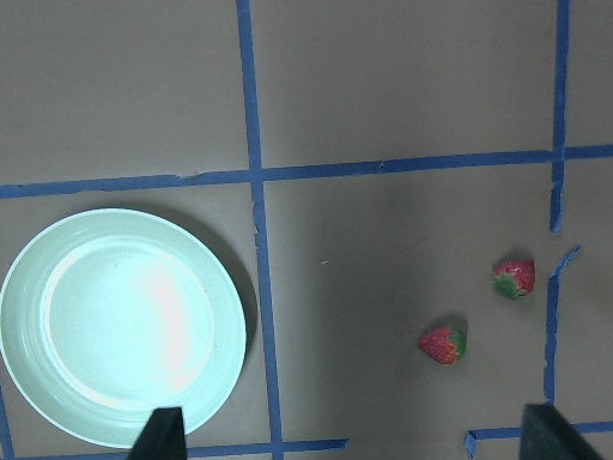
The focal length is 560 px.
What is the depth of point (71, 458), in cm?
49.9
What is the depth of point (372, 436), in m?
0.49
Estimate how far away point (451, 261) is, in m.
0.46
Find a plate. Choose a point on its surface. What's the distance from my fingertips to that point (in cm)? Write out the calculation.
Where the fingertips would meet: pixel (351, 421), depth ≈ 15.9 cm
Plate: pixel (122, 322), depth ≈ 46.5 cm
Forward = object depth - fingertip depth = 46.5 - 15.9 = 30.6 cm
Right of the fingertips ≈ -16.8 cm
Down from the fingertips ≈ -0.7 cm
Distance = √(forward² + right² + down²) = √(30.6² + (-16.8)² + (-0.7)²) = 34.9 cm
